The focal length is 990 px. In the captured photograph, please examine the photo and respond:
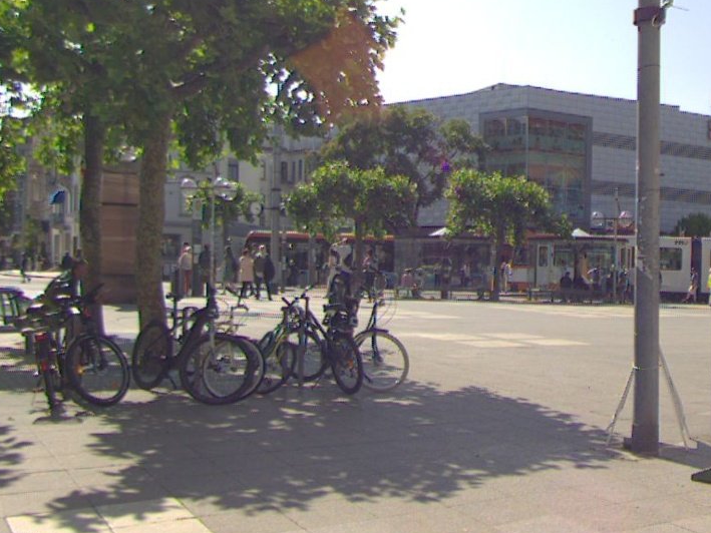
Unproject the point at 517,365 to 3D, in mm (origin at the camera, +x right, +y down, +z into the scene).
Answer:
(2137, 1241, 12723)

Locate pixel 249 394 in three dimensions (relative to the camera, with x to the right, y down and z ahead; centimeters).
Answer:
(-105, 127, 1042)

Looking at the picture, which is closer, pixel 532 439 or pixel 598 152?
pixel 532 439

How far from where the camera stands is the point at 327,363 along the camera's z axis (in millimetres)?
11133

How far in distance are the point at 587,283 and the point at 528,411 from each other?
3299 centimetres

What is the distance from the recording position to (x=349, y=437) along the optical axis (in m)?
8.24

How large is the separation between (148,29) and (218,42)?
0.69m

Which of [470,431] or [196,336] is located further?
[196,336]

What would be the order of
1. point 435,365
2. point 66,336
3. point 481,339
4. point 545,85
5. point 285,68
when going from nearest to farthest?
point 66,336
point 285,68
point 435,365
point 481,339
point 545,85

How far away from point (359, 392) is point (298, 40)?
12.4 feet

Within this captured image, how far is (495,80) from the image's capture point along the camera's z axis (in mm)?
75755

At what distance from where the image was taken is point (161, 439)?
26.9 ft

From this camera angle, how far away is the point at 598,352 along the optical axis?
14.6 meters

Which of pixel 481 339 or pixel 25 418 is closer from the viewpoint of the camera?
pixel 25 418

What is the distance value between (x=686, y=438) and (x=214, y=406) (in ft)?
14.5

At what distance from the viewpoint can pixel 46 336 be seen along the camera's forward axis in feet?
36.9

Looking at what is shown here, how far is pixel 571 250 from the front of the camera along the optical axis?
143ft

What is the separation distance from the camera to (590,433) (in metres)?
8.56

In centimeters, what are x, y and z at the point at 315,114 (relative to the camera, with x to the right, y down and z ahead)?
(-39, -153, 1054)

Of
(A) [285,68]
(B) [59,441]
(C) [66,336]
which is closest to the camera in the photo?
(B) [59,441]

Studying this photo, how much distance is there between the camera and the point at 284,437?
8.30m

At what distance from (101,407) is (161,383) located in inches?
64.6

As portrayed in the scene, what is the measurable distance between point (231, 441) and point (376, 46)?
6.41 m
